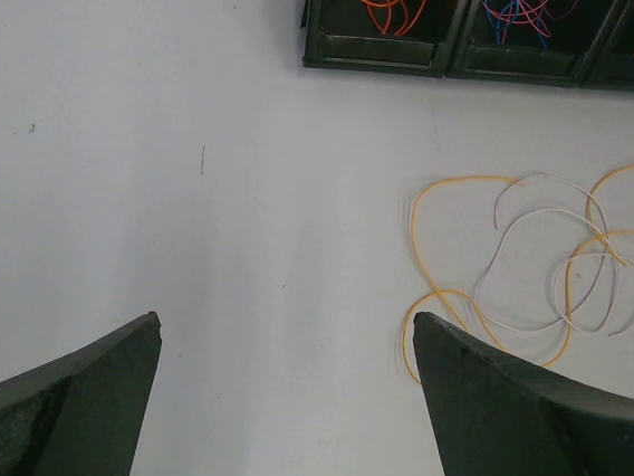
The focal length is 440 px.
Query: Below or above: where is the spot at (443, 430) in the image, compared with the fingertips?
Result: below
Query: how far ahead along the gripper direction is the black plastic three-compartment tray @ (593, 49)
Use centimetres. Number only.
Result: 28
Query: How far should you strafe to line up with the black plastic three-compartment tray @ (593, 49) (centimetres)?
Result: right: 25
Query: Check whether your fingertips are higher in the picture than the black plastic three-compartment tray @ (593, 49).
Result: no
